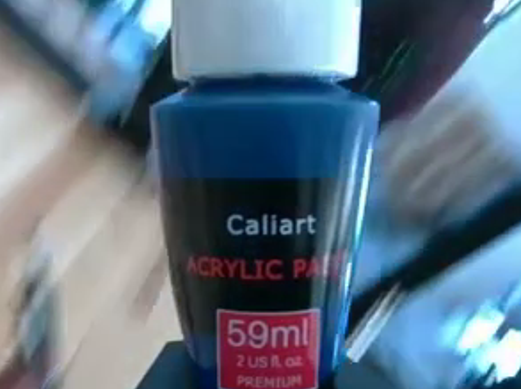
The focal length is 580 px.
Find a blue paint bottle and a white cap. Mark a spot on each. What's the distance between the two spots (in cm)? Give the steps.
Blue paint bottle: at (264, 130), depth ~ 6.8 cm
White cap: at (267, 2), depth ~ 6.8 cm
Gap in the image plane ~ 1.5 cm
Depth gap = 6.8 - 6.8 = 0.0 cm
Distance = sqrt(gap in the image plane**2 + depth gap**2) = sqrt(1.5**2 + 0.0**2) = 1.5 cm
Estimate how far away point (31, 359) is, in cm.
41.5
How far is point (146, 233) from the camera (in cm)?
61.4
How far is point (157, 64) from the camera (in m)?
0.644
